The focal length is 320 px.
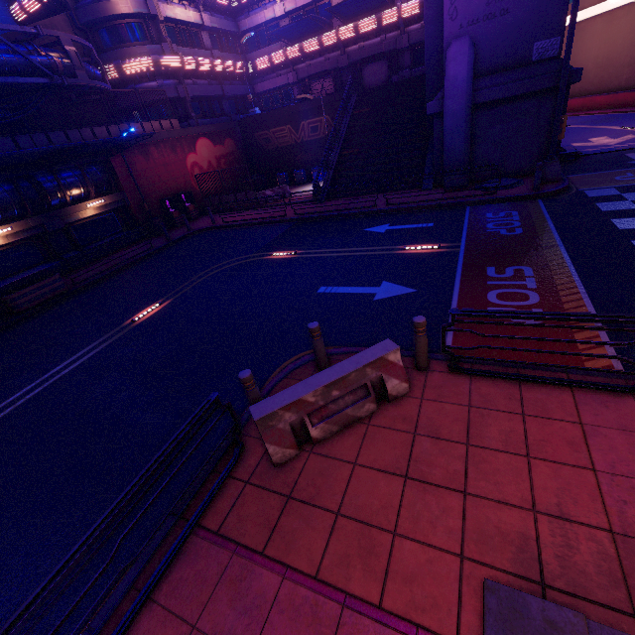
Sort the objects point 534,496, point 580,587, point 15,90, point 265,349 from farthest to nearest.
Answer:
point 15,90 → point 265,349 → point 534,496 → point 580,587

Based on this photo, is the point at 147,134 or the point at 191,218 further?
the point at 191,218

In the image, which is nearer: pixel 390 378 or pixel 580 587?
pixel 580 587

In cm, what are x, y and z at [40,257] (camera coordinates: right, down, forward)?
(-1504, -326, 1722)

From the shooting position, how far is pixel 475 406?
16.0 feet

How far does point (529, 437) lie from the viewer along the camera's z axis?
4.28 m

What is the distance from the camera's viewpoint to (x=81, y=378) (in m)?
8.26

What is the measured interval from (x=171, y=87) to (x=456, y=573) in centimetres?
3044

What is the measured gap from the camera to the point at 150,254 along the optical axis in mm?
18047

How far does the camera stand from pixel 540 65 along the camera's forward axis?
1372 cm

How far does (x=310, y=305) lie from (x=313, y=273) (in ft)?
7.47

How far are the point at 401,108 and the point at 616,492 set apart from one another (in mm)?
24479

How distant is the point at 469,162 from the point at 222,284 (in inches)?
550

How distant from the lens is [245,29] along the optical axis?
28797 millimetres

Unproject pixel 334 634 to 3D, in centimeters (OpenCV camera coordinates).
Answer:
(17, 301, 302)

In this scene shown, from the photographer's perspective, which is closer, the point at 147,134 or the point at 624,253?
the point at 624,253

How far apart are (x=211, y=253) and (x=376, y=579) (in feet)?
49.5

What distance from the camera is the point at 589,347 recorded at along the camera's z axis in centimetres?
565

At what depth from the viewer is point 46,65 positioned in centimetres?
1530

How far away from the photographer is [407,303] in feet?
26.8

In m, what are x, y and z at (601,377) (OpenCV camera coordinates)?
(4.34, 0.92, 4.84)

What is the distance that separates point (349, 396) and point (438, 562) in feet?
7.29

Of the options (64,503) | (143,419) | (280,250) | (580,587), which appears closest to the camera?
(580,587)
